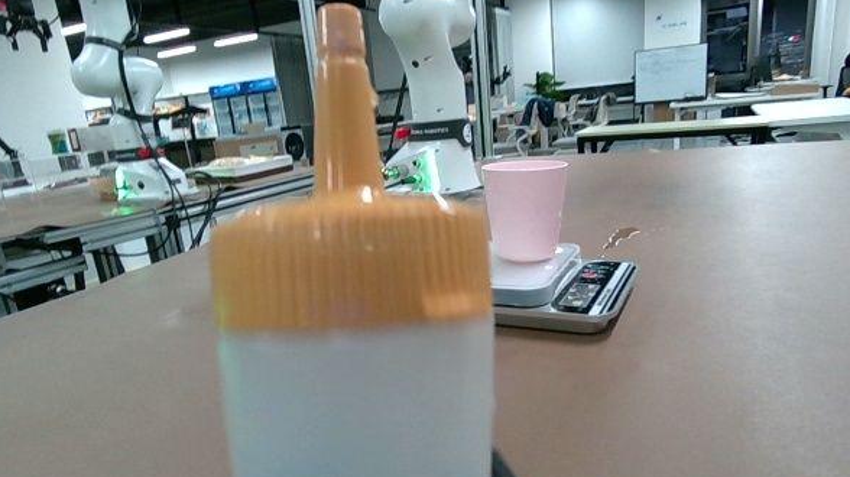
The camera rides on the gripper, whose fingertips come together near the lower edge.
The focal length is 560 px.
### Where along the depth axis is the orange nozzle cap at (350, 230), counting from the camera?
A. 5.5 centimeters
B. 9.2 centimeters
B. 9.2 centimeters

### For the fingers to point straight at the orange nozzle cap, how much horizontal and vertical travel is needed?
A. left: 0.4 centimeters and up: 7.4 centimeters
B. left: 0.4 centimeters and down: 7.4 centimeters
A. left: 0.4 centimeters and up: 7.4 centimeters

